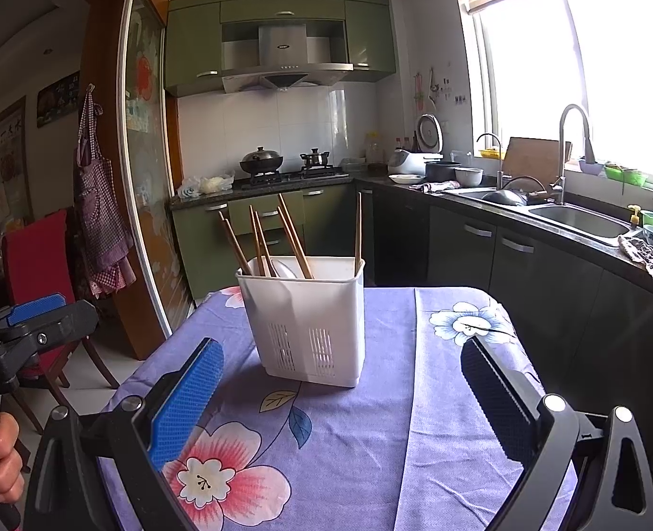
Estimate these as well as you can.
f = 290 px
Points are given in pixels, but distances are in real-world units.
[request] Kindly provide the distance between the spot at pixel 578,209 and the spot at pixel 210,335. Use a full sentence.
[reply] The vector from the spot at pixel 578,209 to the spot at pixel 210,335 has a length of 128.8 centimeters.
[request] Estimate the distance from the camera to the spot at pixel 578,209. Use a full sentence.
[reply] Along the camera's viewing axis, the spot at pixel 578,209 is 82.0 centimeters out.
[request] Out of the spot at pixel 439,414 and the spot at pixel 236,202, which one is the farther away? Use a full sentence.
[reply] Looking at the spot at pixel 439,414 and the spot at pixel 236,202, the one further back is the spot at pixel 236,202.
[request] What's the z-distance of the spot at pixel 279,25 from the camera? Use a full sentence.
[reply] The distance between the camera and the spot at pixel 279,25 comes out to 162.9 centimeters.
